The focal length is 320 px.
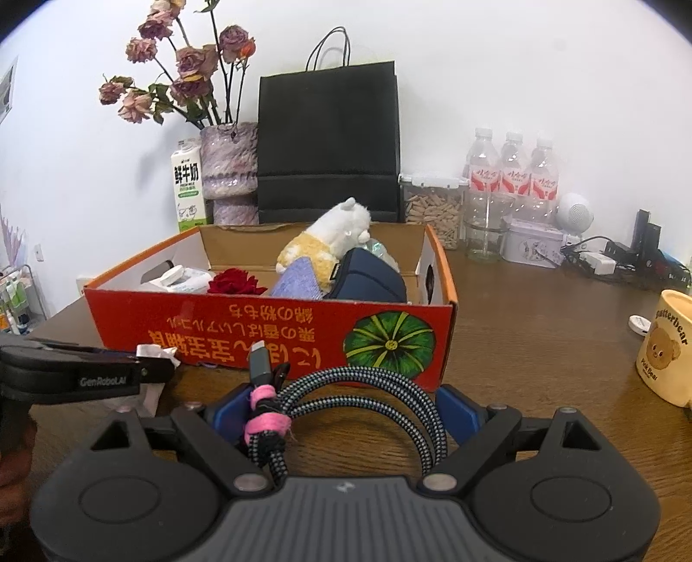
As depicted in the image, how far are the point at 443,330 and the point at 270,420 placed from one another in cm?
12.3

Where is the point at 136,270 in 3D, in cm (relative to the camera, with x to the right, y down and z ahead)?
(-24.1, -4.7, 30.9)

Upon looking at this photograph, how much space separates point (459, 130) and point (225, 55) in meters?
0.450

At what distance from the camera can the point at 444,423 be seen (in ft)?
0.406

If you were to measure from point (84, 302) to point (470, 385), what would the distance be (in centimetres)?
52.7

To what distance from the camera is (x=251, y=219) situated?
0.611m

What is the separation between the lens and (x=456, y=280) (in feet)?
1.334

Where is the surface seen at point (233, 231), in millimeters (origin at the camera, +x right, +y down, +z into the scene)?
(-160, -114, 425)

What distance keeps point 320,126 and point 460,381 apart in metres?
0.460

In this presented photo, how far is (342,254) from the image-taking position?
35.1cm

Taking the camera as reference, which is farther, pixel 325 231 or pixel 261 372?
pixel 325 231

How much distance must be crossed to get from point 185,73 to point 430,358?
1.848ft

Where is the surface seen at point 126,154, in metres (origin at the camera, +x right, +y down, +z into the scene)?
(-0.643, -0.458, 0.688)

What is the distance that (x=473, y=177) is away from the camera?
50.4cm

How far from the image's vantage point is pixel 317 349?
21.5cm

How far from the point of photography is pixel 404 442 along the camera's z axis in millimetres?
182

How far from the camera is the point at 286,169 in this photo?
52.4 centimetres

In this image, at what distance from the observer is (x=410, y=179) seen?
485mm

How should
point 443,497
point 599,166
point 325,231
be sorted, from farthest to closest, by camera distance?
point 599,166
point 325,231
point 443,497

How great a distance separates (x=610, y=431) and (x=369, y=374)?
192mm

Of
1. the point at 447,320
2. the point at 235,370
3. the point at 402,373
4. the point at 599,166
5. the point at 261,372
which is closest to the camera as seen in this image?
the point at 261,372

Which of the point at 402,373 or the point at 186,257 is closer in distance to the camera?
the point at 402,373
